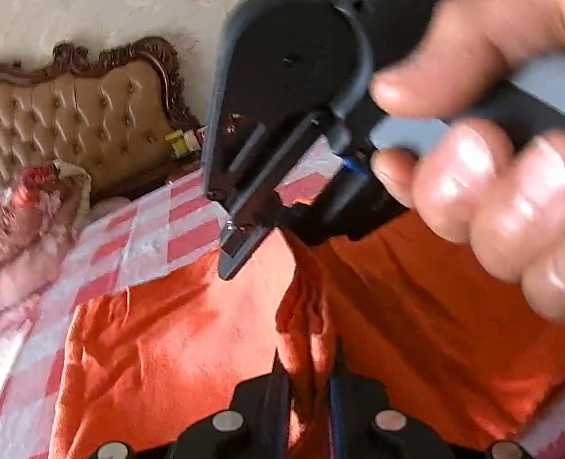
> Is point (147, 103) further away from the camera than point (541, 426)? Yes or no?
yes
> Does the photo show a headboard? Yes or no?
yes
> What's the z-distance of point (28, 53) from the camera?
133.0 cm
